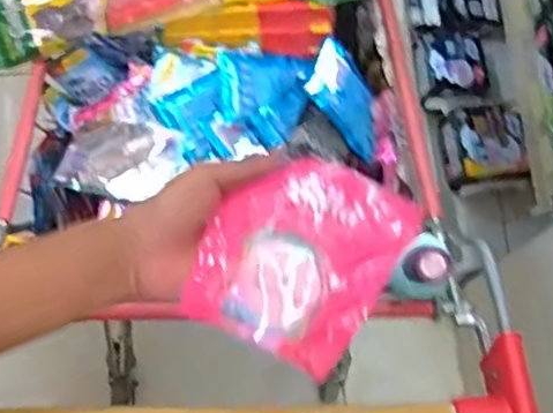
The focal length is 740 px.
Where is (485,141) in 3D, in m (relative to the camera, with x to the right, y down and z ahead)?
(0.374, -0.117, 1.337)

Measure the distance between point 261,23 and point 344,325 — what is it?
0.344 m

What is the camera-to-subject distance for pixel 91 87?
70.2cm

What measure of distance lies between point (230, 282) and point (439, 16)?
3.642ft

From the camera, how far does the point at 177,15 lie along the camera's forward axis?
688 mm

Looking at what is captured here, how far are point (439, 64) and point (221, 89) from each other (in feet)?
2.693

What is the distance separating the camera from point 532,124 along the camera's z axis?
130.5cm

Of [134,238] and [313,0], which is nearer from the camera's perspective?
[134,238]

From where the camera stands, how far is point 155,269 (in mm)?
461

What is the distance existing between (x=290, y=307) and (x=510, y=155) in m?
0.969

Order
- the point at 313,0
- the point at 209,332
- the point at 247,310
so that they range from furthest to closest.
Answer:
the point at 209,332, the point at 313,0, the point at 247,310

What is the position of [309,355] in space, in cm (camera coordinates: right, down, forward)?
(2.0, 8.9, 44.1)

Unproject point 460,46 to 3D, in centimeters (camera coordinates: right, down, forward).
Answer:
(34.4, -30.0, 139.9)

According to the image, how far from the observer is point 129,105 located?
0.670 metres

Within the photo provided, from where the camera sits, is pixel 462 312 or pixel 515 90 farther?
pixel 515 90

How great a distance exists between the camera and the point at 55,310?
1.441ft

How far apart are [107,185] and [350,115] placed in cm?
22.8

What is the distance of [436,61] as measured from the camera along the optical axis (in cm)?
138.8

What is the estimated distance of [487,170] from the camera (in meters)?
1.322

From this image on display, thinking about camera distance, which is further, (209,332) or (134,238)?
(209,332)

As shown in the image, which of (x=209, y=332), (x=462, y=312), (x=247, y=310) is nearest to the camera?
(x=247, y=310)

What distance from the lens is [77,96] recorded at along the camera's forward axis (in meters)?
0.716

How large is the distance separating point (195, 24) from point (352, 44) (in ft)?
0.543
